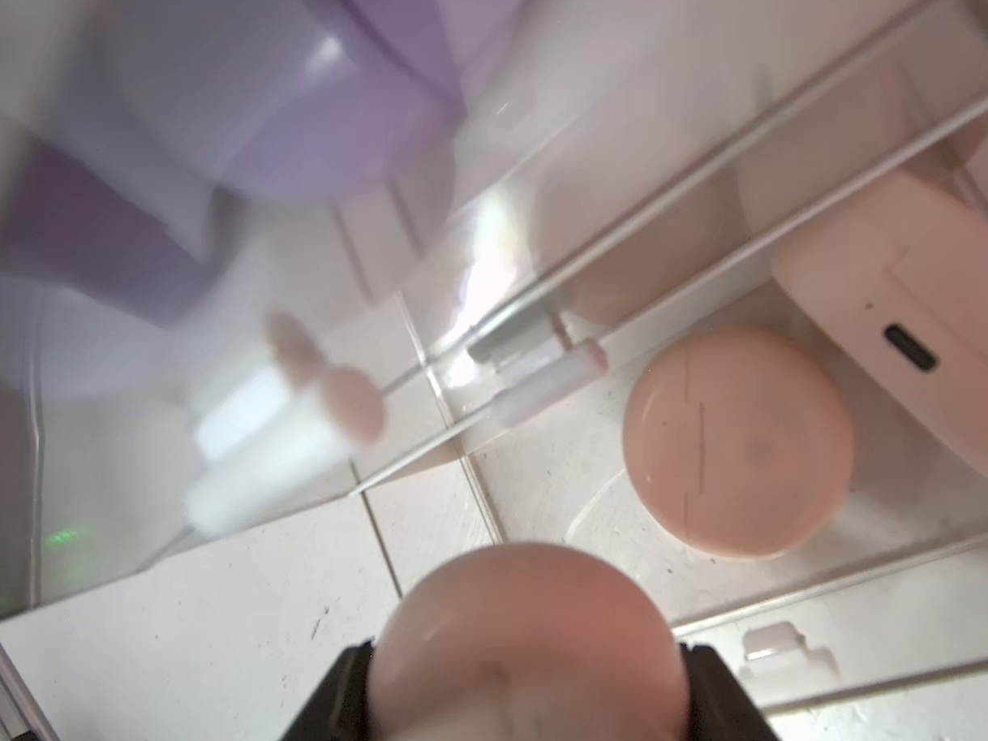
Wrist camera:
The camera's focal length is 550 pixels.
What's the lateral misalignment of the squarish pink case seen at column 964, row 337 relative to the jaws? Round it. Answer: Right by 6 centimeters.
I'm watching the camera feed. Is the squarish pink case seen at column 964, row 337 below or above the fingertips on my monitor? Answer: Above.
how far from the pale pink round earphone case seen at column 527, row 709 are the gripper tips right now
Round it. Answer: 2 centimeters.
